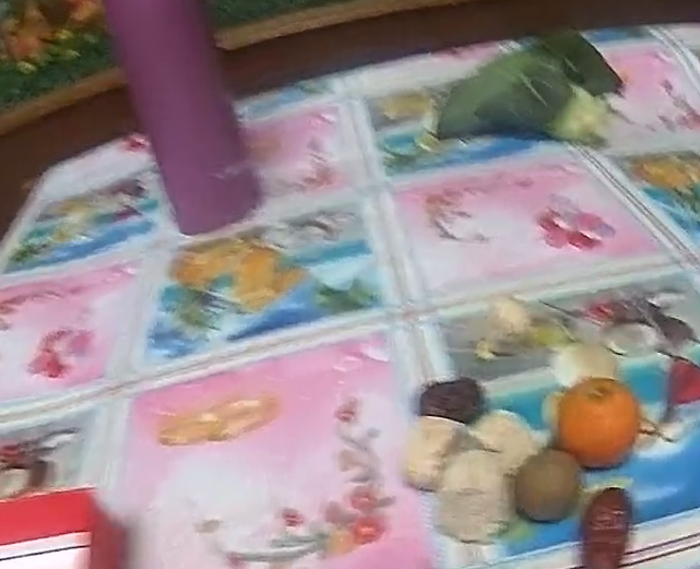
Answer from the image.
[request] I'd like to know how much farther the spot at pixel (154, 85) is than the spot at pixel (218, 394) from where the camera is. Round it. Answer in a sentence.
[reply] Taking the spot at pixel (218, 394) as the reference, the spot at pixel (154, 85) is farther away by 10 cm.
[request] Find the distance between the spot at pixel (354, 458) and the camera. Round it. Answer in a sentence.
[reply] The range from the camera to the spot at pixel (354, 458) is 25 cm.
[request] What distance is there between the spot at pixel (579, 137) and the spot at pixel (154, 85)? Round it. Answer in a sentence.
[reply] A straight line from the spot at pixel (579, 137) to the spot at pixel (154, 85) would be 28 cm long.
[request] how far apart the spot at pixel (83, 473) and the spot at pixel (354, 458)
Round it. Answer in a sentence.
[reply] The spot at pixel (83, 473) and the spot at pixel (354, 458) sit about 12 cm from each other.
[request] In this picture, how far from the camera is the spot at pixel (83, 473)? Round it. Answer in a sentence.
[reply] The distance from the camera to the spot at pixel (83, 473) is 27 cm.
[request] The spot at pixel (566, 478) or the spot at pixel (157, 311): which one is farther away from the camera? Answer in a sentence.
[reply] Of the spot at pixel (566, 478) and the spot at pixel (157, 311), the camera is farther from the spot at pixel (157, 311).
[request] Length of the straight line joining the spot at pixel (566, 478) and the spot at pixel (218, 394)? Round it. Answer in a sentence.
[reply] The spot at pixel (566, 478) and the spot at pixel (218, 394) are 16 cm apart.
